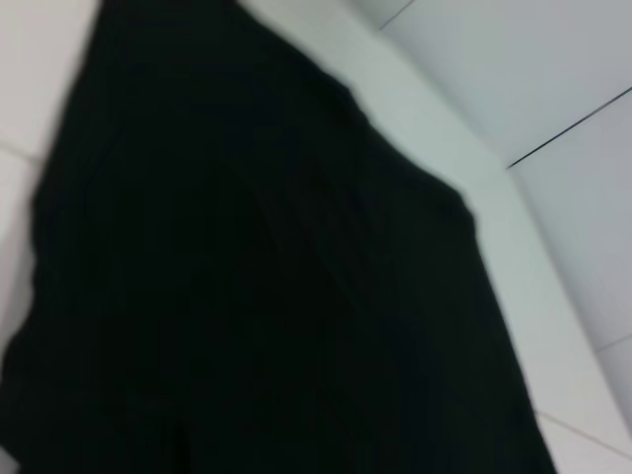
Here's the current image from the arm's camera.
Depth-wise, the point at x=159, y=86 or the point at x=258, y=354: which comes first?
point at x=258, y=354
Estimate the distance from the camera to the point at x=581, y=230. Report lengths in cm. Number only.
96.8
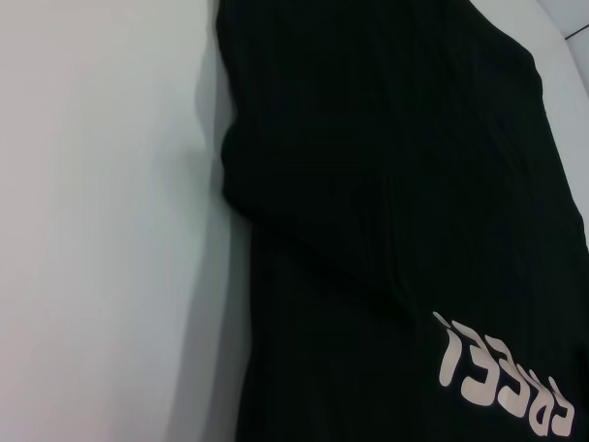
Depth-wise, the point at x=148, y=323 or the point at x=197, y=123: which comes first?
point at x=148, y=323
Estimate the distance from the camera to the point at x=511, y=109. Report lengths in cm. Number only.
62.8
